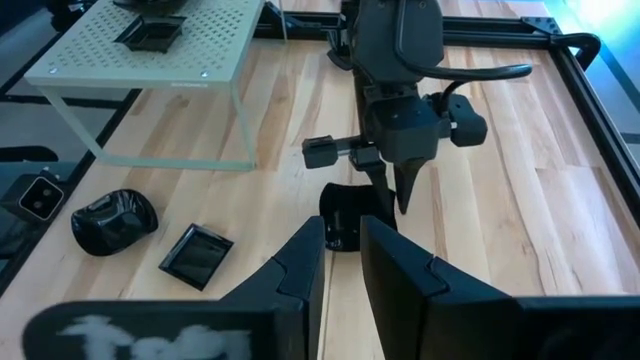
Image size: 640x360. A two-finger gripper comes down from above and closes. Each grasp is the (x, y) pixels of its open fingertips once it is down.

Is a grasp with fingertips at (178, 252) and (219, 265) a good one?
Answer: No

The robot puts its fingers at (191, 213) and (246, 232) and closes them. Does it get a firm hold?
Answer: No

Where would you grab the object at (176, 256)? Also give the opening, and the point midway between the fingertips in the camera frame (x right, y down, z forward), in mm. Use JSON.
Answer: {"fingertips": [[166, 247], [232, 271]], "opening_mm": 89, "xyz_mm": [-138, 94, 374]}

